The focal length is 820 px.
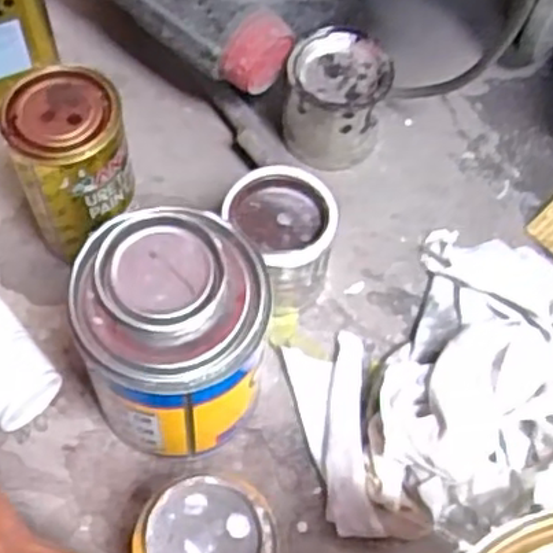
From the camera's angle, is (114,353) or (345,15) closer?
(114,353)

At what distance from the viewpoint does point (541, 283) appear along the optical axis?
0.58 metres

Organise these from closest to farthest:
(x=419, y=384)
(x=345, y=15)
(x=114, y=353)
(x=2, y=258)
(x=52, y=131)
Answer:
(x=114, y=353) < (x=52, y=131) < (x=419, y=384) < (x=2, y=258) < (x=345, y=15)

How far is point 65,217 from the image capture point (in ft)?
1.65

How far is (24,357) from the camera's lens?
0.49m

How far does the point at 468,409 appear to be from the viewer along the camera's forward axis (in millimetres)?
503

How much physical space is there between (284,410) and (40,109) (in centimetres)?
24.1

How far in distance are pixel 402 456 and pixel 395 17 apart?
40.1 cm

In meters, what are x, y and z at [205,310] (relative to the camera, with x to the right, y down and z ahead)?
(-0.035, 0.017, 0.403)

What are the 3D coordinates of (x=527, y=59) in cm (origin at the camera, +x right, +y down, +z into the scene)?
(20.1, -17.4, 67.7)

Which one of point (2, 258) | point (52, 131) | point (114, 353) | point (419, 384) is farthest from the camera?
point (2, 258)

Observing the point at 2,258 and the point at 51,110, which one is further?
the point at 2,258

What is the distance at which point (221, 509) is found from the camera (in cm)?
42.8

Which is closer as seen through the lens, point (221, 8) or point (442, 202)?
point (221, 8)

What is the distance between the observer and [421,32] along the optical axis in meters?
0.72

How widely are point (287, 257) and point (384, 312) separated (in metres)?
0.11

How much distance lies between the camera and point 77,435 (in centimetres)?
50.9

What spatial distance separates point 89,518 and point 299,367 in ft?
0.54

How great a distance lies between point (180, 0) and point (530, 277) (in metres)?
0.31

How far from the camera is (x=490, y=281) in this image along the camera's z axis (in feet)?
1.87

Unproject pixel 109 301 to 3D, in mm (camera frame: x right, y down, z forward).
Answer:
(-83, 12, 401)

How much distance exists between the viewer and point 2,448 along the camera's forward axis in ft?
1.65

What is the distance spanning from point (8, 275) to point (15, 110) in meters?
0.14
